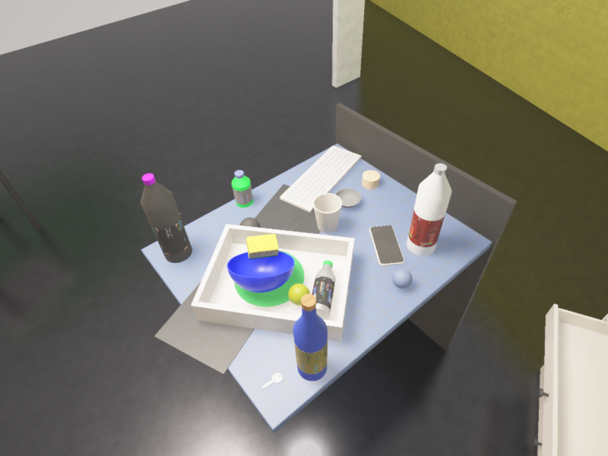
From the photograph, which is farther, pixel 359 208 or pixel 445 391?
pixel 445 391

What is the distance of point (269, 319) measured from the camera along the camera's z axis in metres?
1.065

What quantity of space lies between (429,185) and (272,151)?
1.911m

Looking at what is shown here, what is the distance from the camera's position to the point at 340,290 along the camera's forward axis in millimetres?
1187

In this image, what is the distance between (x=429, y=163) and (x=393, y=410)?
992mm

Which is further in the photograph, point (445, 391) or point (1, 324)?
point (1, 324)

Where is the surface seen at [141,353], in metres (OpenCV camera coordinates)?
(-0.737, 0.567, 1.869)

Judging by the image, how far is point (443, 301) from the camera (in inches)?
65.01

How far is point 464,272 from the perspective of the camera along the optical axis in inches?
57.77

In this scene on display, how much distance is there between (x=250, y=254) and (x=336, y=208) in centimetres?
33.1

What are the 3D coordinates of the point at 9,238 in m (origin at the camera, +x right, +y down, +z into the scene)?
(-1.717, 0.060, 2.400)

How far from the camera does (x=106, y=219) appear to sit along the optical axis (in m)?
2.477

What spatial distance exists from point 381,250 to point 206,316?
55.7cm

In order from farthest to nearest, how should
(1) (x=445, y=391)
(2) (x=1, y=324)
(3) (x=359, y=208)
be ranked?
1. (2) (x=1, y=324)
2. (1) (x=445, y=391)
3. (3) (x=359, y=208)

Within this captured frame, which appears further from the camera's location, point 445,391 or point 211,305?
point 445,391

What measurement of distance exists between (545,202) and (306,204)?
1733mm

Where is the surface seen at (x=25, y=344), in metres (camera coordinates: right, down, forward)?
(-1.300, 0.544, 1.921)

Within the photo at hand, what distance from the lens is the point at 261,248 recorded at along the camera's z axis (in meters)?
1.190

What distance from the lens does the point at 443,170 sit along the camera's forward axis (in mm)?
1064

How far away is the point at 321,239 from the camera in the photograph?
1.237 meters

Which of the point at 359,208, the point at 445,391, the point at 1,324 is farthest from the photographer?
the point at 1,324

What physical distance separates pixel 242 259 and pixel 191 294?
17.6 centimetres

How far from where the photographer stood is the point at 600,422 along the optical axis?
1248 mm
